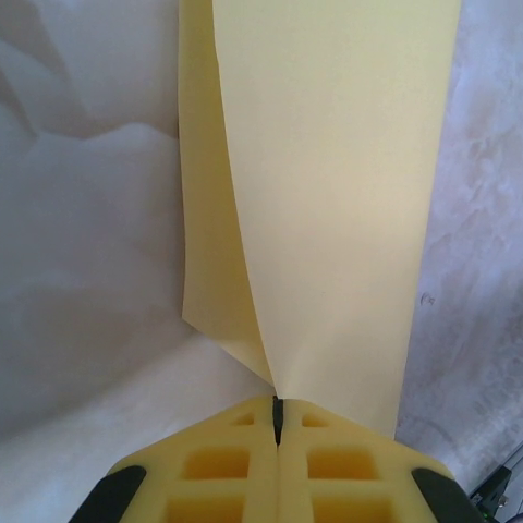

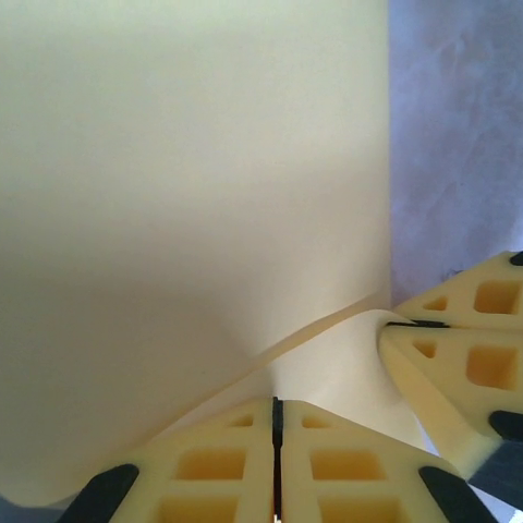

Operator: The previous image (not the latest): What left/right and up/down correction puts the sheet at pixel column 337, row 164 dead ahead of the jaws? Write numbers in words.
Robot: fifteen millimetres right; forty-six millimetres up
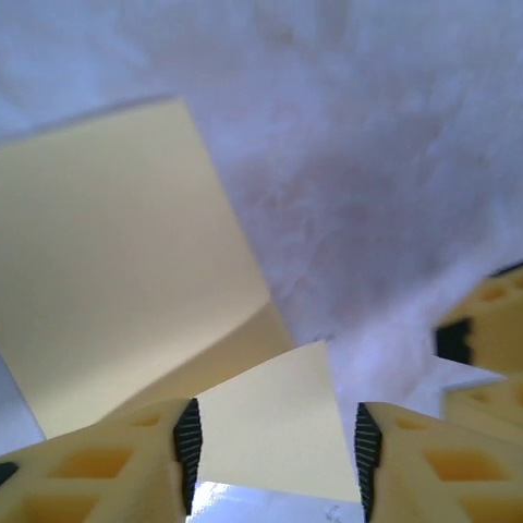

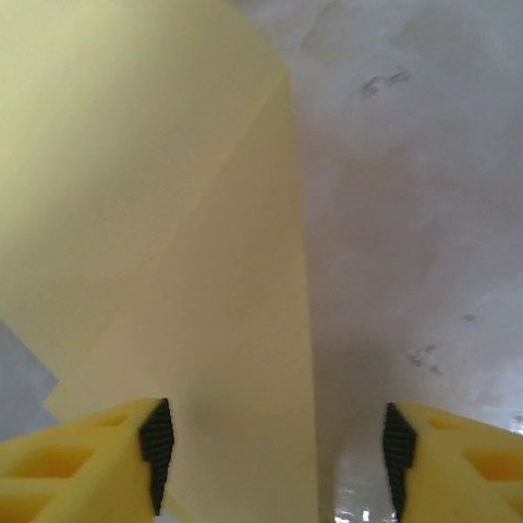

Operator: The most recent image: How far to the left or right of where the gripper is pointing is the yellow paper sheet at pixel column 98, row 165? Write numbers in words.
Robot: fifty-nine millimetres left
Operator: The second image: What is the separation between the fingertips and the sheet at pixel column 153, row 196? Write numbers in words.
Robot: fifty-five millimetres
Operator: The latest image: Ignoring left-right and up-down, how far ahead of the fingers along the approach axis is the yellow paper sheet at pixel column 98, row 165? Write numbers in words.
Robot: seventy-one millimetres
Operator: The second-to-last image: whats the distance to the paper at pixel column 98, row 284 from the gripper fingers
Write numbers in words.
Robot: ninety-two millimetres
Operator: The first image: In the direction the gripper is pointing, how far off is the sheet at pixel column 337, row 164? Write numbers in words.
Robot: forty-six millimetres
